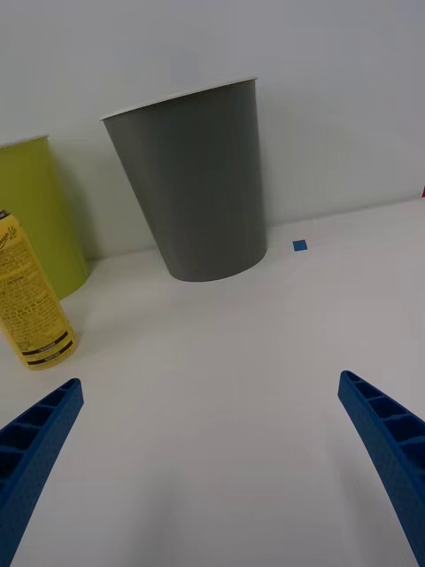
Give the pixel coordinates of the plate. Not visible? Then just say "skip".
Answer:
skip
Can you tell if pixel column 61, row 488 is more than 56 centimetres away from the camera?
Answer:
No.
Less than 60 centimetres from the camera: is that where the yellow bottle is? Not visible? Then just say "skip".
Answer:
Yes.
Find the gray bin. Give the pixel, then the depth in cm. Not visible? Then just say "skip".
Answer:
column 200, row 190, 42.1 centimetres
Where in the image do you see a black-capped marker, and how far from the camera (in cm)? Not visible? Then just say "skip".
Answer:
skip
Pixel column 138, row 195 from pixel column 328, row 166, distance in cm? Tell me briefly.
Answer:
approx 31.8 centimetres
